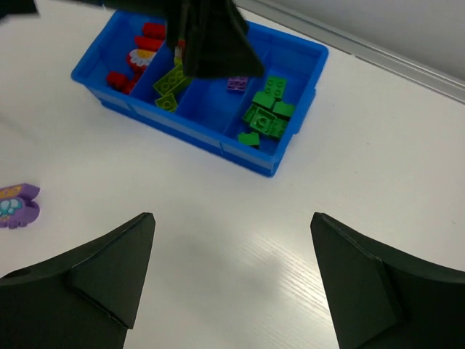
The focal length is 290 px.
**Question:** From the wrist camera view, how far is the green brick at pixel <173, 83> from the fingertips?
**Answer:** 0.393m.

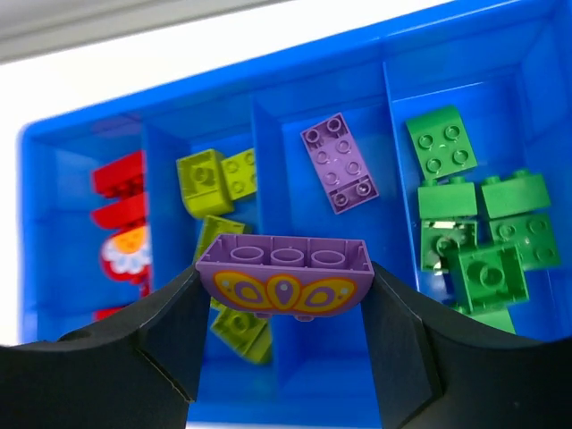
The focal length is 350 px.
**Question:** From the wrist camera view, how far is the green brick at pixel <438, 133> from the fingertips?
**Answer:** 0.141m.

